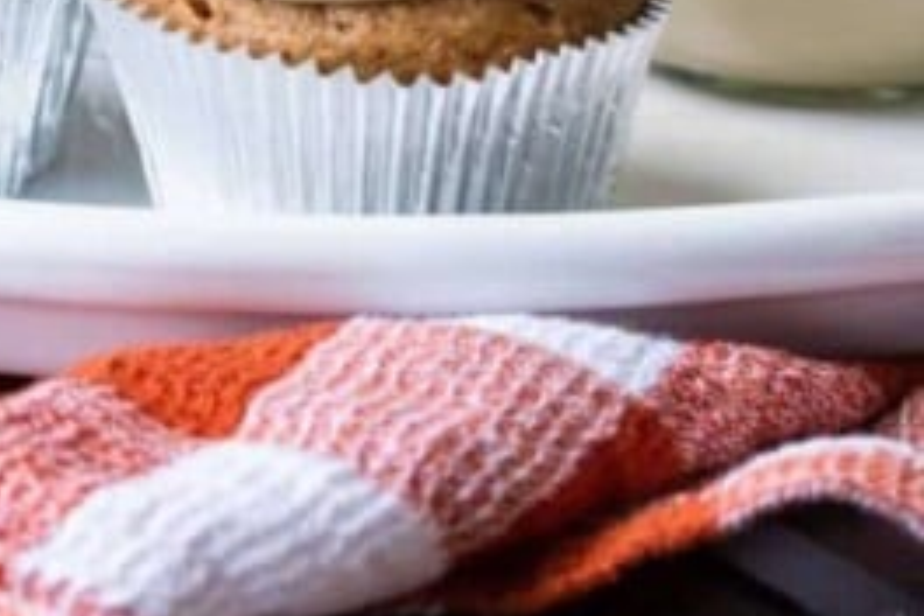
**Camera distance of the pumpkin cupcake at (379, 12)?**
68.9 centimeters

**depth of the pleated foil wrapper at (365, 124)**
69.4 centimeters

